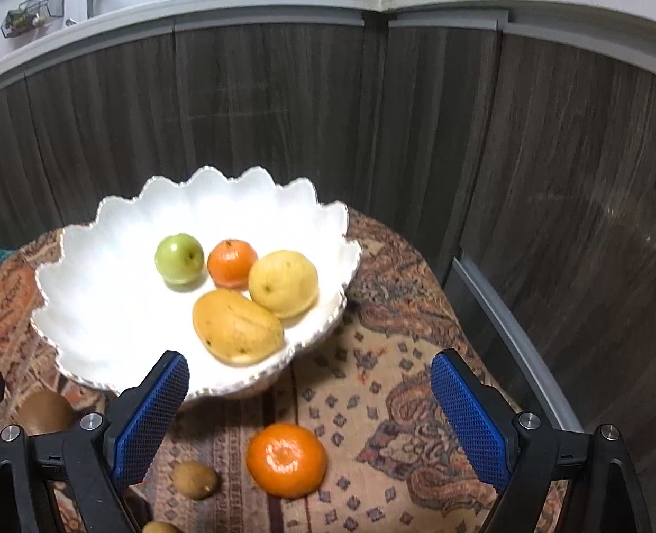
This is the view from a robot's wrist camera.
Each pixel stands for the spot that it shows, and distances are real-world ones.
### how far apart point (353, 368) and point (468, 113)
Tell me briefly.
Around 35.1 centimetres, point to point.

### Along the camera's viewing axis, how much farther is point (468, 113) than point (299, 296)? Tell me briefly.
Close to 13.1 centimetres.

### Estimate the true distance between point (299, 296) and point (497, 165). Tell me briefly.
~28.9 centimetres

### what is distance of point (497, 165) to the camera
Tell me briefly.
Maybe 34.5 centimetres.

### How much deeper does point (353, 368) sit in the image than point (477, 421)? Answer in a sentence.
Point (353, 368) sits 16.4 centimetres further back.

### Where along the depth axis is point (279, 307), counting from the camera? Tell me briefly.
Roughly 23.6 centimetres from the viewpoint.

### Any idea how far point (477, 421) is from point (245, 428)? Answer in a sentence.
It comes to 16.9 centimetres.

### How far does the camera sit from point (245, 428)? Answer in a sentence.
The depth is 19.7 centimetres.

